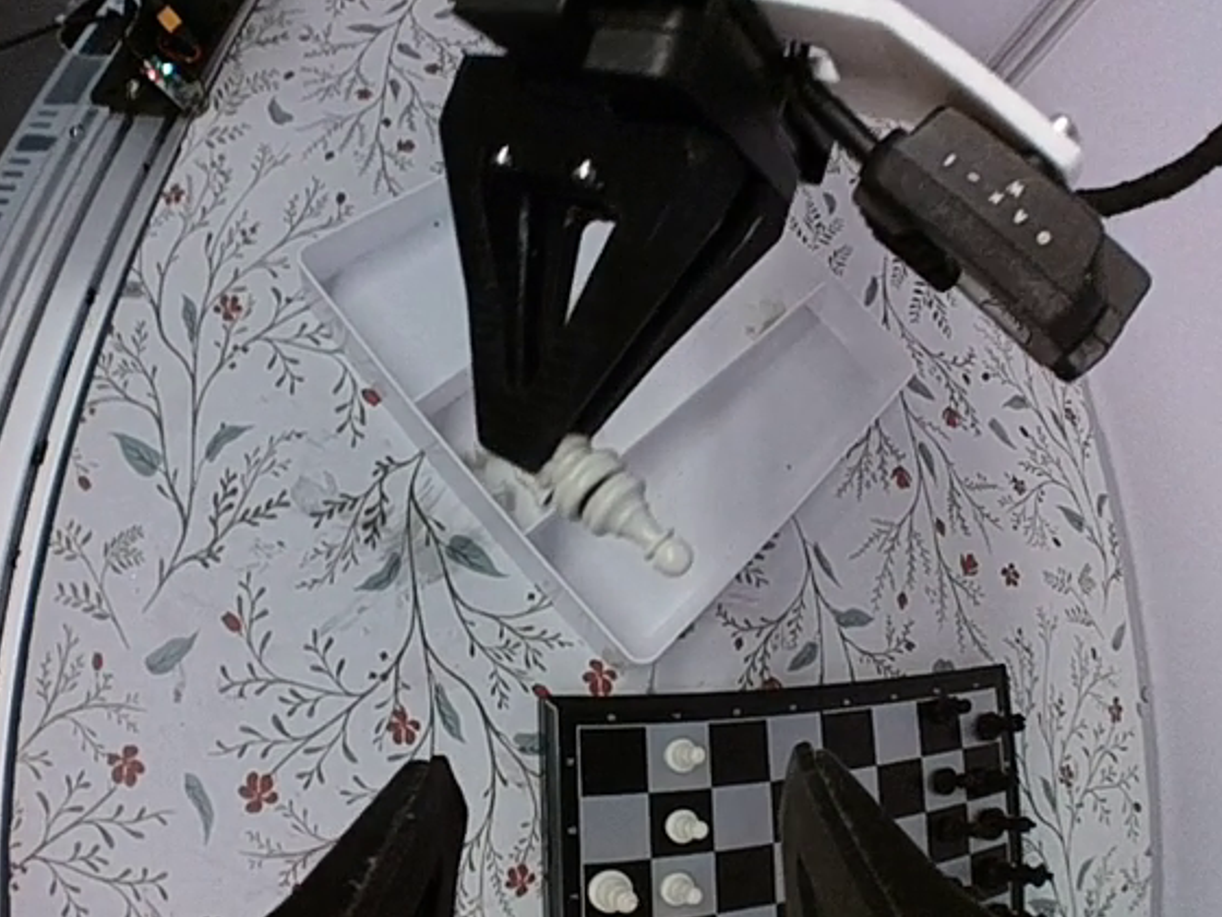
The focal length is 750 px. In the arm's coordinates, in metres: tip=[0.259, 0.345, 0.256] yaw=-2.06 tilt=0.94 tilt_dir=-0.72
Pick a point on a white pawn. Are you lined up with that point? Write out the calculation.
White pawn: at (612, 894)
Where the gripper would land if it went straight down: (453, 764)
Offset right in the picture: about 0.065 m
Offset up in the picture: about -0.058 m
Picture right, in the arm's axes = (cos(yaw), sin(yaw)) = (cos(-2.06), sin(-2.06)) = (-0.470, -0.883)
Picture up, in the arm's axes = (-sin(yaw), cos(yaw)) = (0.883, -0.470)
Move = offset right * picture right + offset up * picture up = 0.065 * (-0.470, -0.883) + (-0.058) * (0.883, -0.470) = (-0.082, -0.030) m
Target = tip + move = (0.259, 0.345) + (-0.082, -0.030) = (0.177, 0.315) m
Length of the move = sqrt((-0.082)^2 + (-0.030)^2) = 0.087 m
Lined up (within 0.02 m)? 0.087 >= 0.02, so no
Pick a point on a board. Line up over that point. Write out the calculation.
Board: at (612, 791)
Where the gripper would land if it went straight down: (453, 764)
Offset right in the picture: about 0.068 m
Offset up in the picture: about -0.011 m
Picture right, in the arm's axes = (cos(yaw), sin(yaw)) = (cos(-2.06), sin(-2.06)) = (-0.470, -0.883)
Picture up, in the arm's axes = (-sin(yaw), cos(yaw)) = (0.883, -0.470)
Move = offset right * picture right + offset up * picture up = 0.068 * (-0.470, -0.883) + (-0.011) * (0.883, -0.470) = (-0.042, -0.055) m
Target = tip + move = (0.259, 0.345) + (-0.042, -0.055) = (0.217, 0.290) m
Length of the move = sqrt((-0.042)^2 + (-0.055)^2) = 0.069 m
Lined up to begin with (within 0.02 m)? 0.069 >= 0.02, so no
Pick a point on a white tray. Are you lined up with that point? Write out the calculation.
White tray: at (762, 398)
Where the gripper would land if it went straight down: (453, 764)
Offset right in the picture: about 0.170 m
Offset up in the picture: about 0.204 m
Picture right, in the arm's axes = (cos(yaw), sin(yaw)) = (cos(-2.06), sin(-2.06)) = (-0.470, -0.883)
Picture up, in the arm's axes = (-sin(yaw), cos(yaw)) = (0.883, -0.470)
Move = offset right * picture right + offset up * picture up = 0.170 * (-0.470, -0.883) + 0.204 * (0.883, -0.470) = (0.100, -0.246) m
Target = tip + move = (0.259, 0.345) + (0.100, -0.246) = (0.359, 0.099) m
Length of the move = sqrt(0.100^2 + (-0.246)^2) = 0.266 m
Lined up (within 0.02 m)? 0.266 >= 0.02, so no
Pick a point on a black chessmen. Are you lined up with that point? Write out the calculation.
Black chessmen: at (989, 725)
Where the gripper would land if it went straight down: (453, 764)
Offset right in the picture: about 0.293 m
Offset up in the picture: about 0.001 m
Picture right, in the arm's axes = (cos(yaw), sin(yaw)) = (cos(-2.06), sin(-2.06)) = (-0.470, -0.883)
Picture up, in the arm's axes = (-sin(yaw), cos(yaw)) = (0.883, -0.470)
Move = offset right * picture right + offset up * picture up = 0.293 * (-0.470, -0.883) + 0.001 * (0.883, -0.470) = (-0.137, -0.259) m
Target = tip + move = (0.259, 0.345) + (-0.137, -0.259) = (0.122, 0.086) m
Length of the move = sqrt((-0.137)^2 + (-0.259)^2) = 0.293 m
Lined up (within 0.02 m)? 0.293 >= 0.02, so no
